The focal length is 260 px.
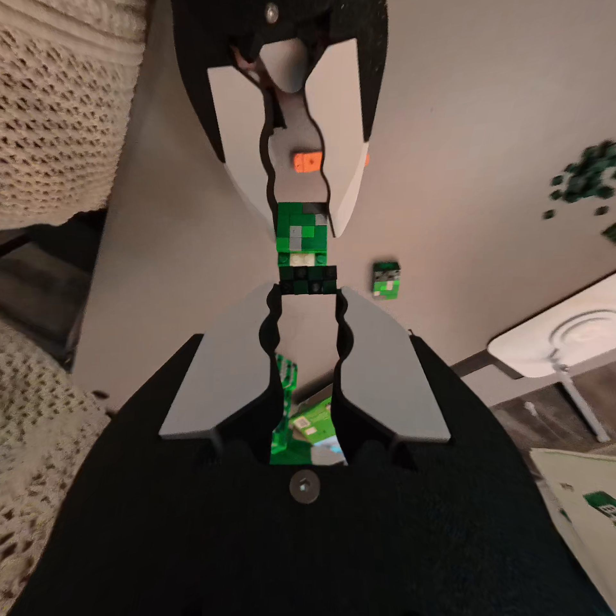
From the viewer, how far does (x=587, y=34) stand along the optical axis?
0.195 metres

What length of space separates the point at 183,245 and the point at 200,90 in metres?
0.226

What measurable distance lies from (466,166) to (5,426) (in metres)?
0.382

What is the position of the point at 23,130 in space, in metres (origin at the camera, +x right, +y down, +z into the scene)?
(-0.175, -0.109, 0.159)

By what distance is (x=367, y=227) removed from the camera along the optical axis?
30.3 centimetres

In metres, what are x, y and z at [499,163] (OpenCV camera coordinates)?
(0.188, -0.141, 0.254)

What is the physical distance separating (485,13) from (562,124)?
0.118 meters

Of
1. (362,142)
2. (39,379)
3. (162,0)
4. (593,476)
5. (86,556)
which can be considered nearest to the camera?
(86,556)

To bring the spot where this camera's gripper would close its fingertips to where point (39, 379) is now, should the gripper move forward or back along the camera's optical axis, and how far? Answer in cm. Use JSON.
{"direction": "forward", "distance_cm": 26.3}

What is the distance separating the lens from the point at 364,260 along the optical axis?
332 mm

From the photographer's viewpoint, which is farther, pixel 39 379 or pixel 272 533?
pixel 39 379

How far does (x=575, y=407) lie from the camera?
1099mm

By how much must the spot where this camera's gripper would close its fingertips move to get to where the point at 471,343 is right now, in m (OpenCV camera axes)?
(0.271, 0.069, 0.287)

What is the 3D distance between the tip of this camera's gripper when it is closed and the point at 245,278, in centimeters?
23.4

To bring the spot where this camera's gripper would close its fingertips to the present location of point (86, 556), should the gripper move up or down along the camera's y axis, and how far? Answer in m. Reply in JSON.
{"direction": "down", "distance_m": 0.051}

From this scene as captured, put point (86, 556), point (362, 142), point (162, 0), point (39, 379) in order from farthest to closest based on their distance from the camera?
point (39, 379), point (162, 0), point (362, 142), point (86, 556)

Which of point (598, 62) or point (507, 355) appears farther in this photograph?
point (507, 355)

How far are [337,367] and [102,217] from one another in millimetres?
433

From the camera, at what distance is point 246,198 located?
0.158 meters

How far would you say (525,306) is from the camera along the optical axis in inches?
14.65

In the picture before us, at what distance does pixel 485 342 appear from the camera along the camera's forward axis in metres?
0.427

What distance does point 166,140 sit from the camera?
251 millimetres

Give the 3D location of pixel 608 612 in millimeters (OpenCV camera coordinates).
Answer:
(1410, 1429, 1211)

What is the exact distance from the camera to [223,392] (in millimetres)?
72

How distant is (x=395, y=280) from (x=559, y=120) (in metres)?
0.200

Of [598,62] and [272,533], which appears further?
[598,62]

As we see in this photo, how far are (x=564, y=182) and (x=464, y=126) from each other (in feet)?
0.413
